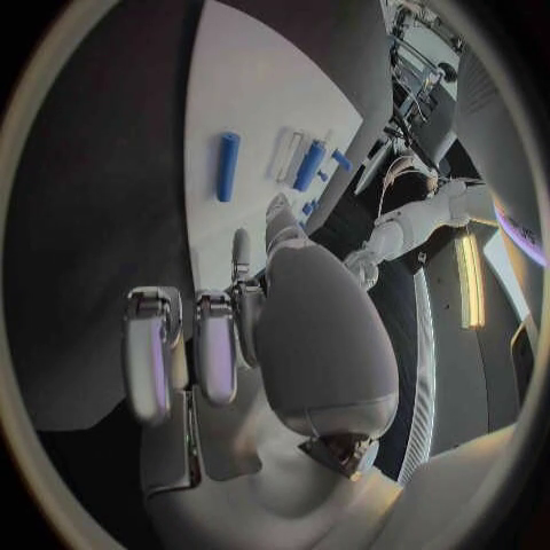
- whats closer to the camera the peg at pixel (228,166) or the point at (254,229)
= peg at pixel (228,166)
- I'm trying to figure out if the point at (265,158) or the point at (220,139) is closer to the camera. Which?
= point at (220,139)
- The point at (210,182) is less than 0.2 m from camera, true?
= Yep.
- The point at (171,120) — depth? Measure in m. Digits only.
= 0.067
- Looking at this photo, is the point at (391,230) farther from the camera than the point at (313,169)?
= Yep.
